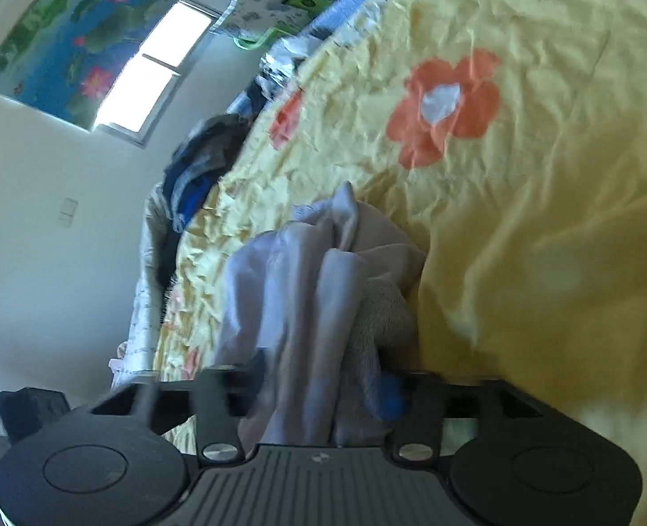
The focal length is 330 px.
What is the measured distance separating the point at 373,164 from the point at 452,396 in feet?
0.585

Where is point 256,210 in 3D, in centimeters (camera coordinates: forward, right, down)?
(39.7, -8.2, -6.5)

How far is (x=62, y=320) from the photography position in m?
1.658

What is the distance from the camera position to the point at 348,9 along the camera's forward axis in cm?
49.6

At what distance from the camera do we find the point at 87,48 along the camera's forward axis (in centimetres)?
140.3

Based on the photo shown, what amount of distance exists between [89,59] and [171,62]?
58.3 cm

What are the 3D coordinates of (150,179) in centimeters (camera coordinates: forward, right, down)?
(183.9, -107.9, -53.4)

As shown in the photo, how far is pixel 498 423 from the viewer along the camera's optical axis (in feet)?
0.198

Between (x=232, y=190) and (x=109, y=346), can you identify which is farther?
(x=109, y=346)

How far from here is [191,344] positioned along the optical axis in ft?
1.440

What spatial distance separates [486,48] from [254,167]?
0.413 metres

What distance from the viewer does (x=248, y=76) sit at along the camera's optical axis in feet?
6.452

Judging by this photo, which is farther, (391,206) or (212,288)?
(212,288)

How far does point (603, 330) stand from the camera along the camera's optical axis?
77 millimetres

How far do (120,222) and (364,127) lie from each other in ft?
6.621

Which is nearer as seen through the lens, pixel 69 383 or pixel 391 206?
pixel 391 206

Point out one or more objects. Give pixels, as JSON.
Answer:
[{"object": "window", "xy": [154, 63]}]

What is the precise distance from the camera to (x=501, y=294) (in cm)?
11.4
